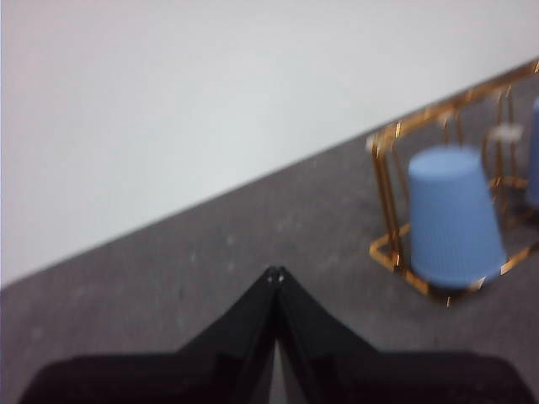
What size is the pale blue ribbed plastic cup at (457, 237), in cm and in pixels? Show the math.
Real size ≈ 13.0 cm
Endpoints: (455, 147), (459, 288)
Apparent size = sqrt((459 - 455)^2 + (288 - 147)^2) = 141 px
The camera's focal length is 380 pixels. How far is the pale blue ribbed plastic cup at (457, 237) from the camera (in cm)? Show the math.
Distance = focal length * real size / apparent size = 380 * 13.0 / 141 = 35.0 cm
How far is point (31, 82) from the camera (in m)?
0.635
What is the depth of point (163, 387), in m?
0.052
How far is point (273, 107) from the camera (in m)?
0.775
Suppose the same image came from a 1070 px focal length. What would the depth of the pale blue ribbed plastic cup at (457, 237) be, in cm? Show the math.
Distance = focal length * real size / apparent size = 1070 * 13.0 / 141 = 98.7 cm
